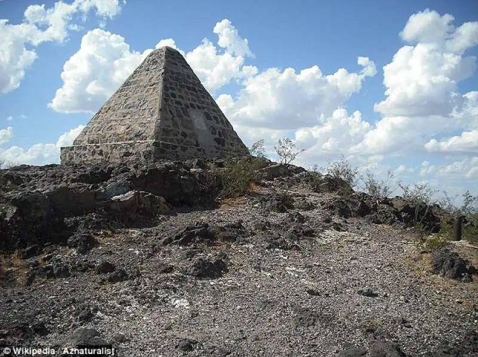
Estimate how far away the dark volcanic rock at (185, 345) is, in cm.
354.9
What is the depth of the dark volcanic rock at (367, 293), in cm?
467.6
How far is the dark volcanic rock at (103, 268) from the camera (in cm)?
499.2
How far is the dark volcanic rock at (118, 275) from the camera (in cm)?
480.5
